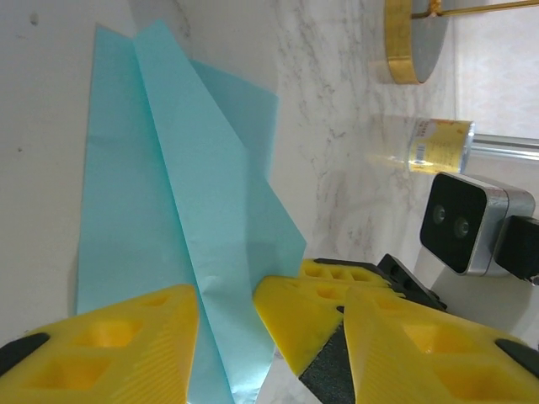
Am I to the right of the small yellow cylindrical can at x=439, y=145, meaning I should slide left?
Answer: No.
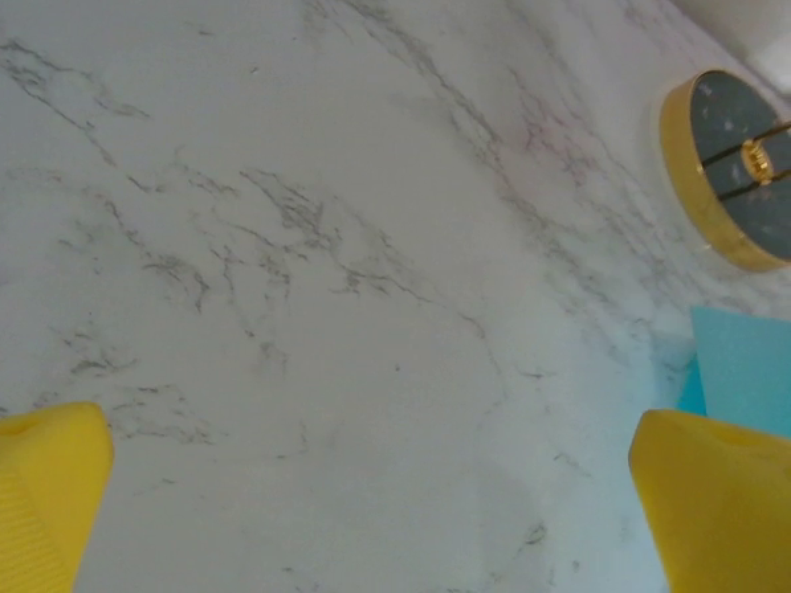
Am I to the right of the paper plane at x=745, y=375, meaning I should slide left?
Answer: No.
